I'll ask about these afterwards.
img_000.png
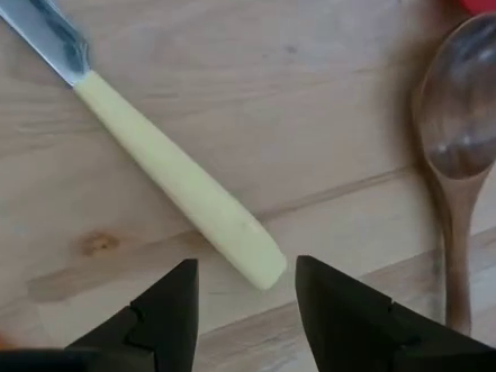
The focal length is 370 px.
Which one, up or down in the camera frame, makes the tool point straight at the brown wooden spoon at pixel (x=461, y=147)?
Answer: up
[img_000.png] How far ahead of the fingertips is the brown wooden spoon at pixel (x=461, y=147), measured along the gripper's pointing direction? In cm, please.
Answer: 6.3 centimeters
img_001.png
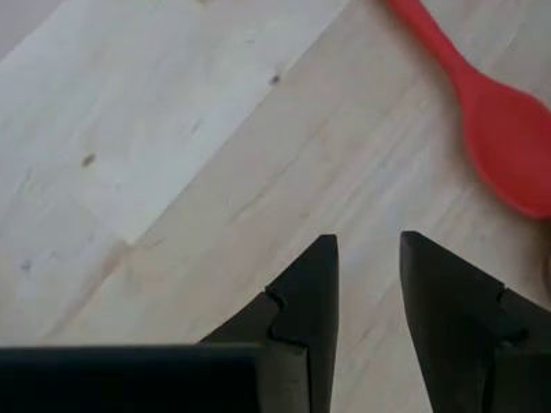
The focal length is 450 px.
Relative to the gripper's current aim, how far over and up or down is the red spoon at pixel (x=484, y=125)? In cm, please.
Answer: right 5.8 centimeters, then up 0.9 centimeters
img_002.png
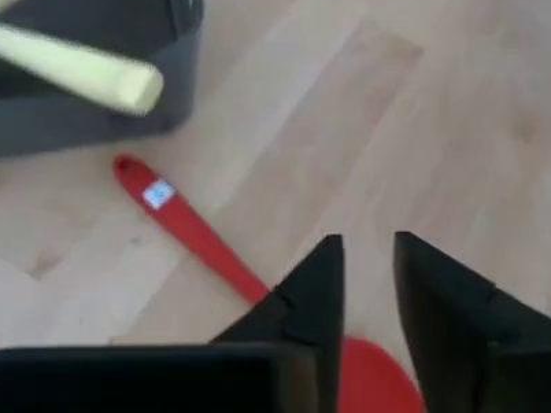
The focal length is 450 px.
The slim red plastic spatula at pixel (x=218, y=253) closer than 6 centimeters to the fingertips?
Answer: no
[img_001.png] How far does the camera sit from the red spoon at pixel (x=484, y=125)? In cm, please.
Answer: 19.0 centimeters
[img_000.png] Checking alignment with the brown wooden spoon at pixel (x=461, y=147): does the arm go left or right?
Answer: right
